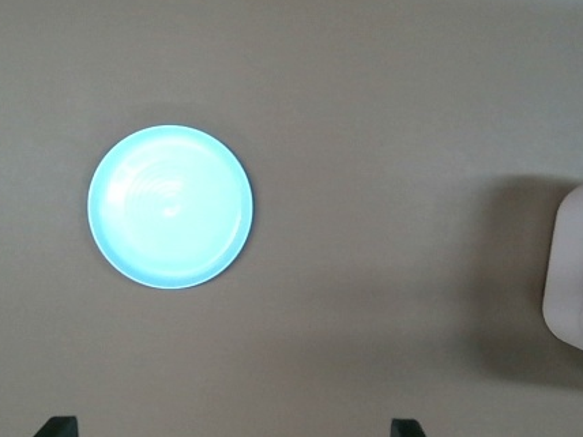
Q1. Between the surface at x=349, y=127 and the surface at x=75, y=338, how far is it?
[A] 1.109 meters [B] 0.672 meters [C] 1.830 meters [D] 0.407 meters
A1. [D]

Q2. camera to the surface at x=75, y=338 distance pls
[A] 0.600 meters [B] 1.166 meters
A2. [A]

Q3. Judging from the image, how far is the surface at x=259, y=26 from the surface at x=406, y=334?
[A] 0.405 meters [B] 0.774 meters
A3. [A]

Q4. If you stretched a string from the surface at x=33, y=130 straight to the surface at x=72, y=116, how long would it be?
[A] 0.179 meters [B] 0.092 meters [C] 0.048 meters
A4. [C]

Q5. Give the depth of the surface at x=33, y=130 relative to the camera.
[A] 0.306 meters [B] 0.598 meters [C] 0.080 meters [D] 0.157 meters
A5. [B]

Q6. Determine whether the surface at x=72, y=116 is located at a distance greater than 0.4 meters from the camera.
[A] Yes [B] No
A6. [A]

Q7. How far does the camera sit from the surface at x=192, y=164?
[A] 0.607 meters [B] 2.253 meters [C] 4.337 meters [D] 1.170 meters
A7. [A]

